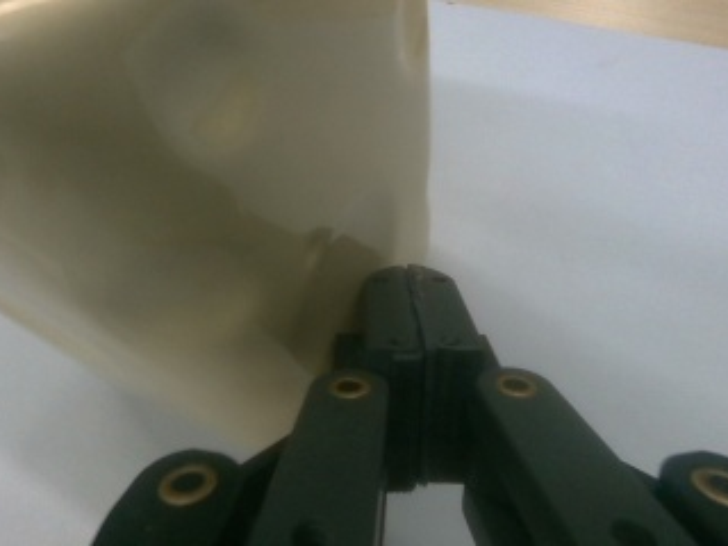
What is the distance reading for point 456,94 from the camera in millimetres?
198

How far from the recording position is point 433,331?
81 mm

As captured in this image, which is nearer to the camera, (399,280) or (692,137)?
(399,280)

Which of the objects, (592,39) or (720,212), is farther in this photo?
(592,39)

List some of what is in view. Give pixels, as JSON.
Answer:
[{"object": "cream cup", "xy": [164, 180]}]

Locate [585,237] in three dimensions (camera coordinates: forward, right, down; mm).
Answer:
(153, 69, -11)

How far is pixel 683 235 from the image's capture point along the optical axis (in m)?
0.150

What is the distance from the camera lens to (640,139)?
0.570 feet

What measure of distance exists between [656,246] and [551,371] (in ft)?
0.179

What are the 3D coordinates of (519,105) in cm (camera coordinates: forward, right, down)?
(19.0, 6.0, -6.4)

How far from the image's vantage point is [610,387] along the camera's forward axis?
12.7 cm

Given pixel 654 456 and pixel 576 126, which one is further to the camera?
pixel 576 126

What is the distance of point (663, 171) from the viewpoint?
0.165 meters

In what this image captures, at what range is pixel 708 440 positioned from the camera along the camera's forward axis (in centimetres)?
11.7

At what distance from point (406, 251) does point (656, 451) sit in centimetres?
8.0

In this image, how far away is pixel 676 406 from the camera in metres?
0.122

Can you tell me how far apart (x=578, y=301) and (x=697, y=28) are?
18.7 centimetres

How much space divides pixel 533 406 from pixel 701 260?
111mm
